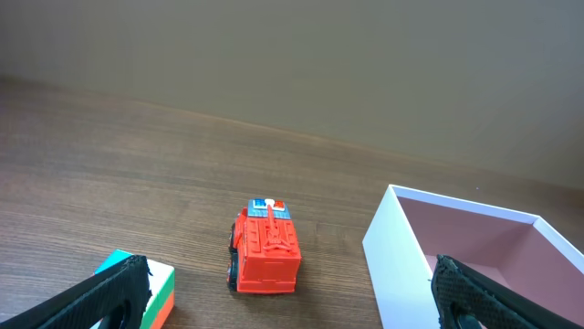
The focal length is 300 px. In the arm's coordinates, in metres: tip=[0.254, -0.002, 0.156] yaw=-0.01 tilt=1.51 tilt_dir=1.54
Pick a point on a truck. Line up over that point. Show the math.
Truck: at (265, 248)
Where the gripper would land: below the image
Error right in the image ≈ 0.002 m
Error up in the image ≈ 0.112 m
Image right, in the arm's axes = (cos(yaw), sin(yaw)) = (cos(-0.01), sin(-0.01)) = (1.000, -0.010)
Image up, in the arm's axes = (-sin(yaw), cos(yaw)) = (0.010, 1.000)
Move = error right × image right + error up × image up = 0.002 × (1.000, -0.010) + 0.112 × (0.010, 1.000) = (0.003, 0.112) m
Goal = tip + move = (0.254, -0.002) + (0.003, 0.112) = (0.257, 0.110) m
Length of the move = √(0.003² + 0.112²) = 0.112 m
Already lined up (within 0.02 m)? 0.112 ≥ 0.02, so no
